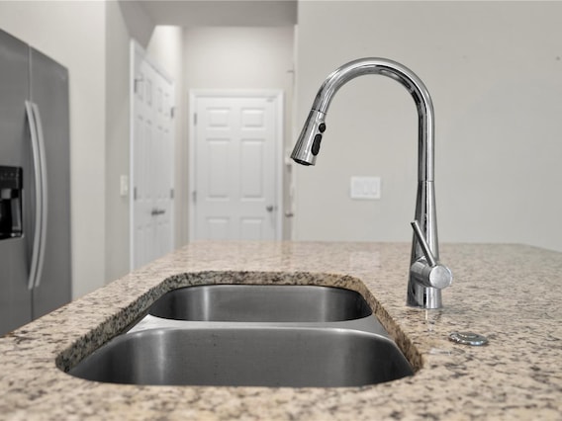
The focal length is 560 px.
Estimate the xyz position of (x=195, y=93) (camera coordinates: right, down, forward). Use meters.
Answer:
(-0.84, -1.15, 5.50)

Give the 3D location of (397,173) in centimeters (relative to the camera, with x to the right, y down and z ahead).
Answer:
(67, -21, 319)

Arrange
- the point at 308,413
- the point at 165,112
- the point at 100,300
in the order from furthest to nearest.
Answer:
the point at 165,112 > the point at 100,300 > the point at 308,413

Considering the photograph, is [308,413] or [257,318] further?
[257,318]

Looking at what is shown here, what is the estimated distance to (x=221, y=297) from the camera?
1352mm

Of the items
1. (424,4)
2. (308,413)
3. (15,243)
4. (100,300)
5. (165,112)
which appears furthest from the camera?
(165,112)

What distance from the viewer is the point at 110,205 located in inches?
133

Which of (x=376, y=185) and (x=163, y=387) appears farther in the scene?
(x=376, y=185)

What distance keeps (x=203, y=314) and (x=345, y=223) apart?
76.8 inches

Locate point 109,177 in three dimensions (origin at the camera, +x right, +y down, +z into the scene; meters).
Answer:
(-1.02, -0.20, 3.34)

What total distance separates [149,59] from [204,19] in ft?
1.78

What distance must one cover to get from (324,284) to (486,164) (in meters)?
2.16

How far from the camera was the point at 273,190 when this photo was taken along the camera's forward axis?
5472 millimetres

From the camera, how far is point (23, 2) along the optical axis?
316 cm

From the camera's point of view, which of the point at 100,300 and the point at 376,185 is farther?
the point at 376,185

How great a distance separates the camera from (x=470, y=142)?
3.15 m

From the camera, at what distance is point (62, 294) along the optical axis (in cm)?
302

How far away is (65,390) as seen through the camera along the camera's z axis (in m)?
0.54

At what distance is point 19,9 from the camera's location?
3161mm

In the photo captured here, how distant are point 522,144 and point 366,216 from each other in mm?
977

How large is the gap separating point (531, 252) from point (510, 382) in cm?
146

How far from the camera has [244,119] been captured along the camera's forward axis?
18.1ft

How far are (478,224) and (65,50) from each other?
2569 millimetres
